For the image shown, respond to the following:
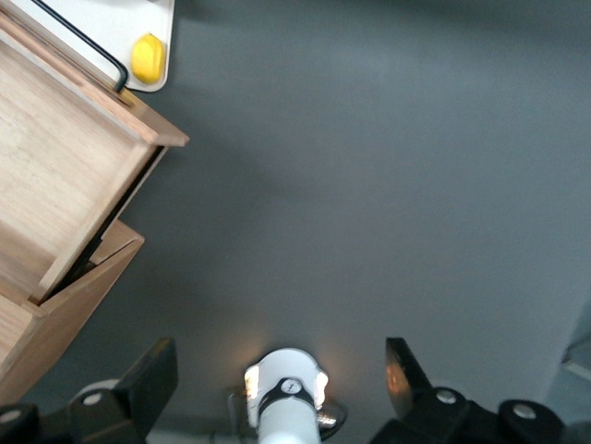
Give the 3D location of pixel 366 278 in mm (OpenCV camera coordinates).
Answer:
(149, 126, 797)

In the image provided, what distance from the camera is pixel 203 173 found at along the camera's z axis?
715 mm

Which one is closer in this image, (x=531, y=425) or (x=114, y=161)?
(x=531, y=425)

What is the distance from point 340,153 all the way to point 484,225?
0.361 m

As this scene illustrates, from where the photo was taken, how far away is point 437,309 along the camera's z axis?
2.716ft

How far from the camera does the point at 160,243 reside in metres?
0.747

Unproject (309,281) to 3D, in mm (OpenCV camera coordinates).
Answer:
(22, 131, 790)

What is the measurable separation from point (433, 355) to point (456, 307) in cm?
13.5

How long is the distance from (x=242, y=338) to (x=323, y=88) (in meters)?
0.569

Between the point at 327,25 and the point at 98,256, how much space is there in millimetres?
575

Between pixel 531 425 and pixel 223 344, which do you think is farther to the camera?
pixel 223 344

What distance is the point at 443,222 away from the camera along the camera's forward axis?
2.535 feet

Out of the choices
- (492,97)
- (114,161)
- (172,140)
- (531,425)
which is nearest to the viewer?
(531,425)

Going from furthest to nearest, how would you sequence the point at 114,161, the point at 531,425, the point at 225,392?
the point at 225,392, the point at 114,161, the point at 531,425

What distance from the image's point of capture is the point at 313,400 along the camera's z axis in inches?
28.75

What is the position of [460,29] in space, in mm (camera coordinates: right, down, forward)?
(306, -369, 672)

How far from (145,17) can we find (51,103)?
288mm

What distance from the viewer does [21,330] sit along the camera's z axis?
40.0 centimetres

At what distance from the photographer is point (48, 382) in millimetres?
816

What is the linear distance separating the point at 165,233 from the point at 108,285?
14.8 cm

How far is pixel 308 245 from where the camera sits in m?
0.768

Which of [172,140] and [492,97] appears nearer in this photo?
[172,140]

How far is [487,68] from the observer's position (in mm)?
694
